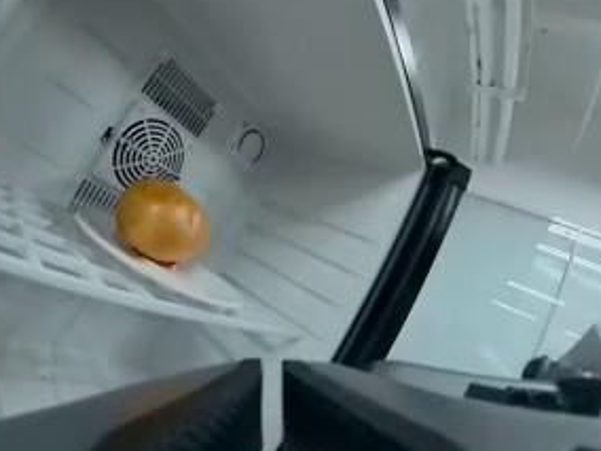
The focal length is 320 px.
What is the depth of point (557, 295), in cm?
220.5
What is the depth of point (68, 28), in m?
0.224
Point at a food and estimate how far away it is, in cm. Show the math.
Location: (161, 223)
Endpoints: (117, 223), (208, 223)
Span in pixels = 208 - 117 = 91 px
True span ~ 7.0 cm
Distance from the camera = focal length * true span / span in pixels = 320 * 7.0 / 91 = 24.6 cm
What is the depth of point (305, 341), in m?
0.339
